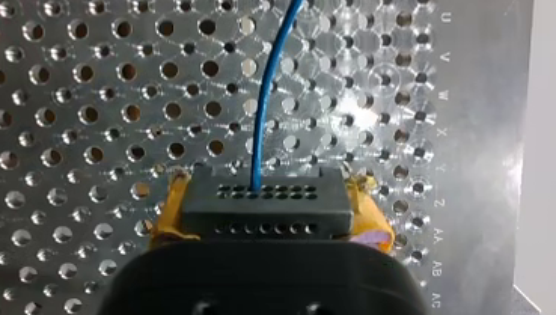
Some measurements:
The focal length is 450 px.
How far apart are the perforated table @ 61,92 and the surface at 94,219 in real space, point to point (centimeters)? Roughly 7cm.
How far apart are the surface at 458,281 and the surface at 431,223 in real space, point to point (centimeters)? Roughly 4cm.
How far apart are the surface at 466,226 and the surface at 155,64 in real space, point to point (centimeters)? Roughly 21cm.
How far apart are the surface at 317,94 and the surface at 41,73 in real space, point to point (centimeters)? Roughly 14cm.
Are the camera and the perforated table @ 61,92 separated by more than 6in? Yep.
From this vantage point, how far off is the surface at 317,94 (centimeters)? The camera is 25cm from the surface at 317,94.
